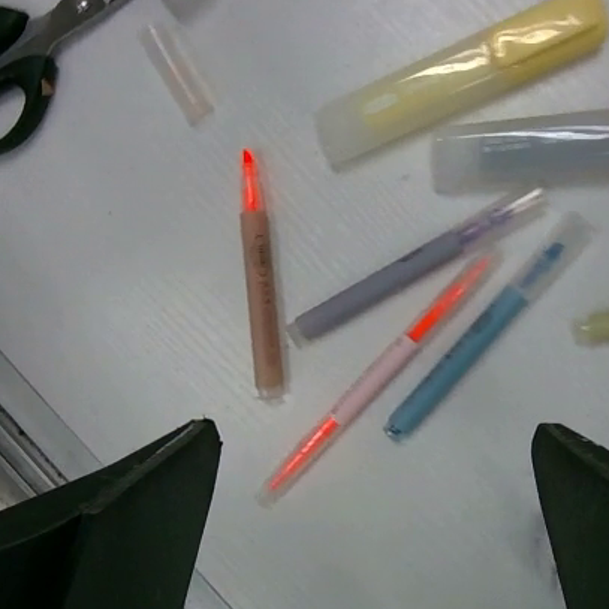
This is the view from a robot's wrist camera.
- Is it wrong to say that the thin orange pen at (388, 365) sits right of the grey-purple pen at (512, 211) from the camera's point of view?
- yes
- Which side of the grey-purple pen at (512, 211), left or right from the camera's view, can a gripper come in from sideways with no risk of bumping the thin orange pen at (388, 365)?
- right
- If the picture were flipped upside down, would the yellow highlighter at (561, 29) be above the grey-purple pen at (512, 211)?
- no
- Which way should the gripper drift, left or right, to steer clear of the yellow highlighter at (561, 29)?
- left
